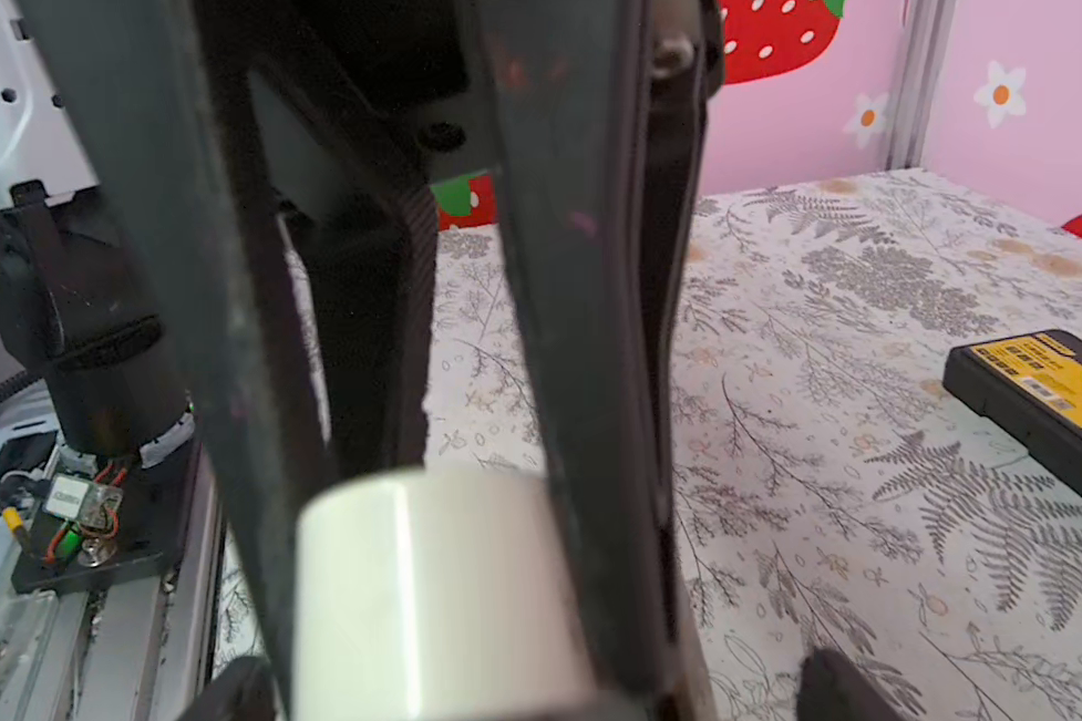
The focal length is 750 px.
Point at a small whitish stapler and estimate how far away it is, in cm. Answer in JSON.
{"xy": [428, 605], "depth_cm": 5.1}
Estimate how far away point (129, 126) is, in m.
0.065
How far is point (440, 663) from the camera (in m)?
0.049
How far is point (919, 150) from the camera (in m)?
0.870
